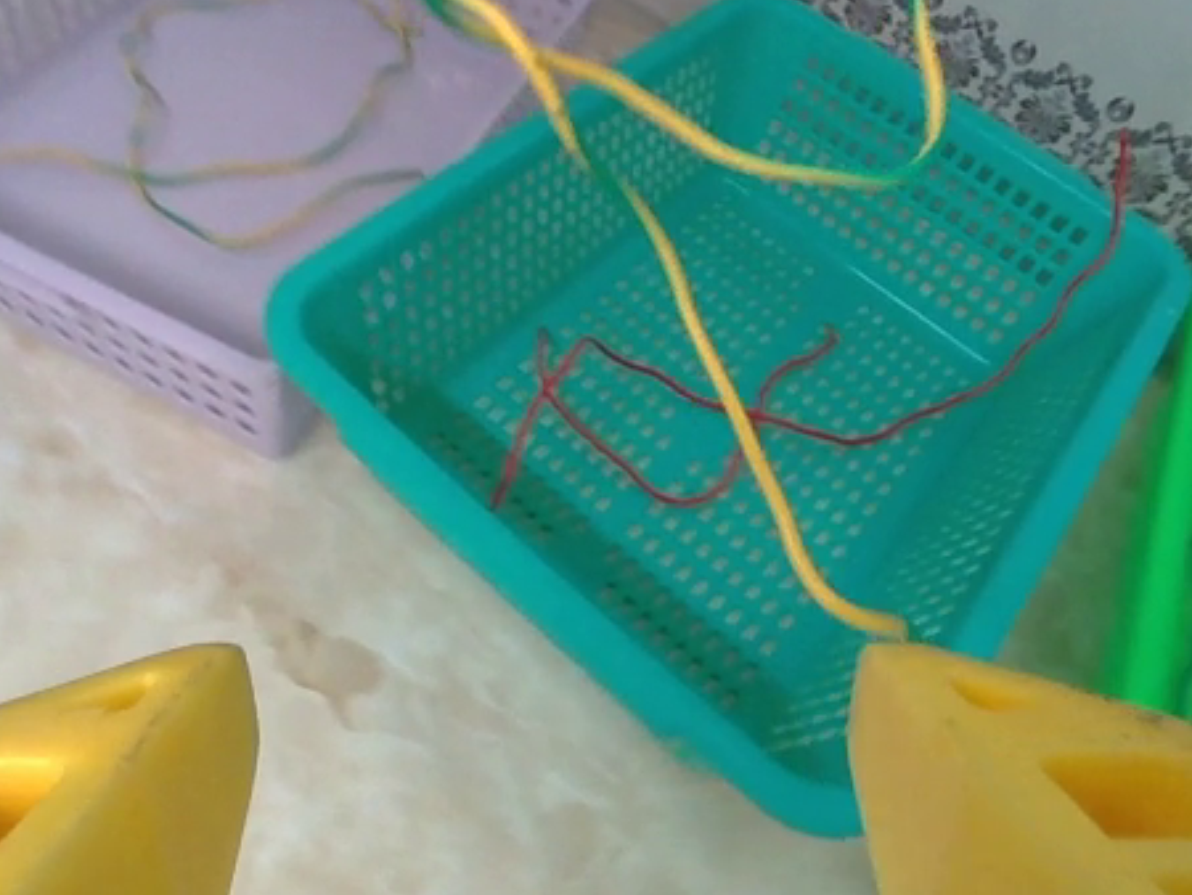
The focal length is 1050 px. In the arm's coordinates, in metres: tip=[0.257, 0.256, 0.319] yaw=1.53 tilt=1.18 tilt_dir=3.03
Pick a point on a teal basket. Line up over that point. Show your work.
Teal basket: at (403, 329)
Going straight down, the gripper lands: below the image
Offset right in the image: about -0.019 m
Offset up in the image: about 0.240 m
Image right, in the arm's axes = (cos(yaw), sin(yaw)) = (cos(1.53), sin(1.53)) = (0.041, 0.999)
Image up, in the arm's axes = (-sin(yaw), cos(yaw)) = (-0.999, 0.041)
Move = offset right * image right + offset up * image up = -0.019 * (0.041, 0.999) + 0.240 * (-0.999, 0.041) = (-0.241, -0.009) m
New position = tip + move = (0.257, 0.256) + (-0.241, -0.009) = (0.016, 0.247) m
Length of the move = sqrt((-0.241)^2 + (-0.009)^2) = 0.241 m
Lined up before the move (within 0.02 m)? 0.241 >= 0.02, so no
